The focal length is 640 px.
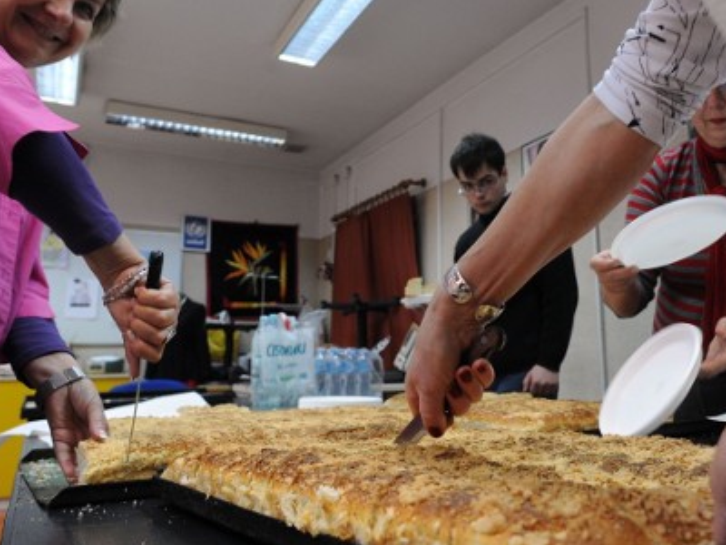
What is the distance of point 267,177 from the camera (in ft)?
25.3

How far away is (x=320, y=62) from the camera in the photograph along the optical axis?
4.86 m

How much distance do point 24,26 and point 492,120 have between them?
3694 millimetres

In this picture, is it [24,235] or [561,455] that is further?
[24,235]

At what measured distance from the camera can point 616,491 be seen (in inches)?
23.0

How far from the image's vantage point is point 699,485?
614 mm

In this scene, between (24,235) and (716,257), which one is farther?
(716,257)

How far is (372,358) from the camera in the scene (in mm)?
2881

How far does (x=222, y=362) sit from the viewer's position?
6.19 m

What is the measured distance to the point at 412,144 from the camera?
18.8 feet

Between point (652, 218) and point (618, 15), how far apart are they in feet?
8.37

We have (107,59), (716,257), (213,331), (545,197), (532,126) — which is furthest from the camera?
(213,331)

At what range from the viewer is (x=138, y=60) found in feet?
16.4

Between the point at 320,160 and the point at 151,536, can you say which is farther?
the point at 320,160

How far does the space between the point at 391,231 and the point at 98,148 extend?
3.33 meters

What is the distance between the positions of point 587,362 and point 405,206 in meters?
2.49

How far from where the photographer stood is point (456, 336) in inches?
33.3

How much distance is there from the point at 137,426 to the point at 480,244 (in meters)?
0.84

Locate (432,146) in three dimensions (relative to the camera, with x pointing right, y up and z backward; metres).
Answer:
(0.61, 1.08, -5.38)

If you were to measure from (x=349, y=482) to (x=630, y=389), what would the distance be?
27.5 inches

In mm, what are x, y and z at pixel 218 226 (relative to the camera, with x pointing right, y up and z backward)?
(-1586, 523, -7444)

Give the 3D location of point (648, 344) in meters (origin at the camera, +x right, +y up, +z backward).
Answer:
(0.54, -0.14, -1.15)

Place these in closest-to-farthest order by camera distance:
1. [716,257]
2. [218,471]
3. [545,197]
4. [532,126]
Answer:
[545,197]
[218,471]
[716,257]
[532,126]
